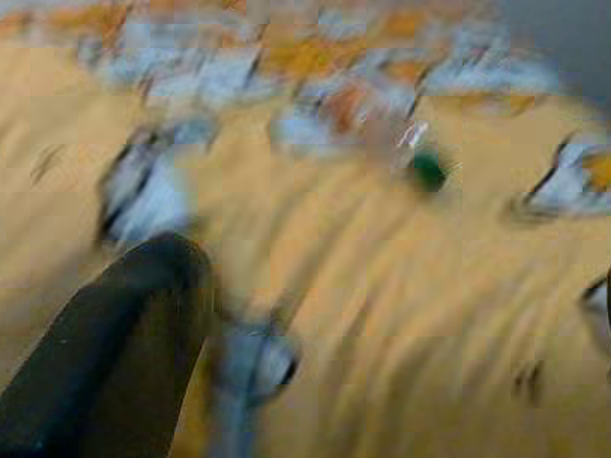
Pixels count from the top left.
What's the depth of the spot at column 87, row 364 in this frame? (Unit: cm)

I'd estimate 6.6 centimetres.

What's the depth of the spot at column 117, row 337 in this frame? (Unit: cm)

I'd estimate 7.1 centimetres.

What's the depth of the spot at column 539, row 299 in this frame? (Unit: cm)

I'd estimate 38.1 centimetres.

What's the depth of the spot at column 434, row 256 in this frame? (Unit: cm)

I'd estimate 41.2 centimetres.

